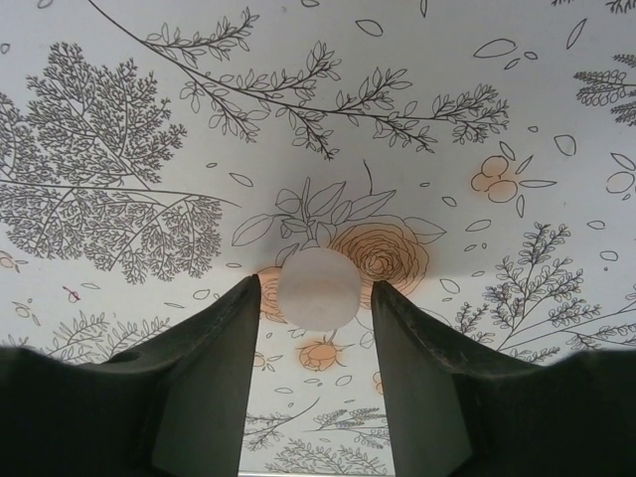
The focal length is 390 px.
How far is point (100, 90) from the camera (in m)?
0.125
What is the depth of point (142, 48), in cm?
11.7
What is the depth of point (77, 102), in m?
0.127
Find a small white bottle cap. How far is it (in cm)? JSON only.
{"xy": [319, 282], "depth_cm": 13.3}
